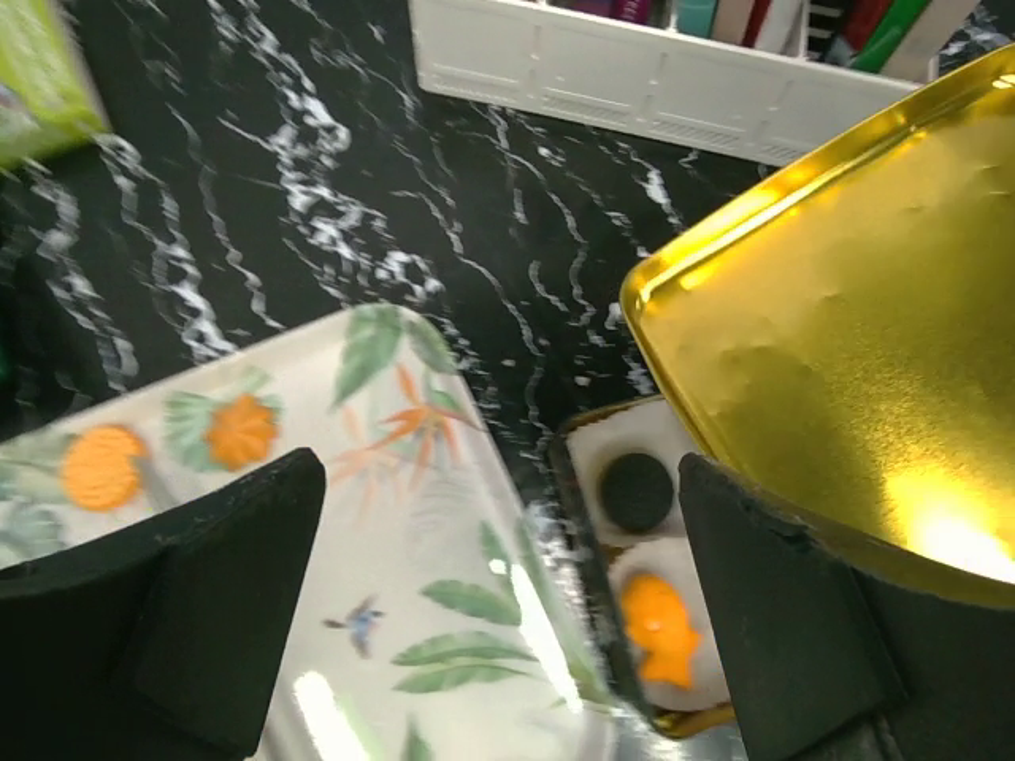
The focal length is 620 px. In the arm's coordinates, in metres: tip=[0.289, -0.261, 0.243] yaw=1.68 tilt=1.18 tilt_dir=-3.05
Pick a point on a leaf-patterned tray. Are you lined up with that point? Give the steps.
Leaf-patterned tray: at (435, 649)
Going straight down, the gripper lands at: (488, 535)
Offset right in the picture ≈ -0.028 m
Offset up in the picture ≈ -0.062 m
Picture right, in the arm's axes = (cos(yaw), sin(yaw)) = (cos(1.68), sin(1.68)) = (-0.109, 0.994)
Picture up, in the arm's axes = (-sin(yaw), cos(yaw)) = (-0.994, -0.109)
Move = offset right × picture right + offset up × picture up = -0.028 × (-0.109, 0.994) + (-0.062) × (-0.994, -0.109) = (0.065, -0.021) m
Goal = tip + move = (0.289, -0.261) + (0.065, -0.021) = (0.354, -0.282) m
Distance to move = √(0.065² + (-0.021)²) = 0.068 m
Lined up (within 0.02 m)? 0.068 ≥ 0.02, so no
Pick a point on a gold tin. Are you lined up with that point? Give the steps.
Gold tin: at (822, 328)
Going straight down, the gripper lands at: (488, 535)
Offset right in the picture ≈ 0.111 m
Offset up in the picture ≈ 0.056 m
Picture right, in the arm's axes = (cos(yaw), sin(yaw)) = (cos(1.68), sin(1.68)) = (-0.109, 0.994)
Picture up, in the arm's axes = (-sin(yaw), cos(yaw)) = (-0.994, -0.109)
Move = offset right × picture right + offset up × picture up = 0.111 × (-0.109, 0.994) + 0.056 × (-0.994, -0.109) = (-0.068, 0.104) m
Goal = tip + move = (0.289, -0.261) + (-0.068, 0.104) = (0.221, -0.157) m
Distance to move = √((-0.068)² + 0.104²) = 0.124 m
Lined up (within 0.02 m)? 0.124 ≥ 0.02, so no
